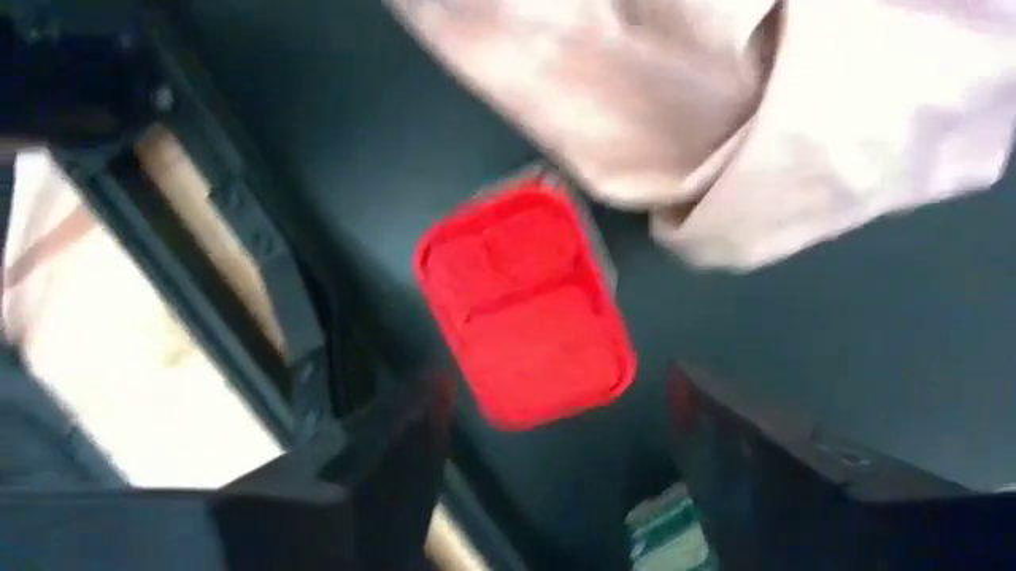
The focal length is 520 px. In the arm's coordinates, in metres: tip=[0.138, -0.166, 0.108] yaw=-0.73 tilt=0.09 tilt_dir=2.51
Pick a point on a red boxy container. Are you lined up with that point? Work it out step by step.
Red boxy container: at (510, 272)
Spot straight below the gripper: (560, 310)
Error right in the picture ≈ -0.014 m
Error up in the picture ≈ 0.011 m
Picture right, in the arm's axes = (cos(yaw), sin(yaw)) = (cos(-0.73), sin(-0.73)) = (0.745, -0.667)
Picture up, in the arm's axes = (-sin(yaw), cos(yaw)) = (0.667, 0.745)
Move = error right × picture right + error up × picture up = -0.014 × (0.745, -0.667) + 0.011 × (0.667, 0.745) = (-0.003, 0.018) m
New position = tip + move = (0.138, -0.166) + (-0.003, 0.018) = (0.135, -0.148) m
Distance to move = √((-0.003)² + 0.018²) = 0.018 m
Lined up (within 0.02 m)? 0.018 < 0.02, so yes
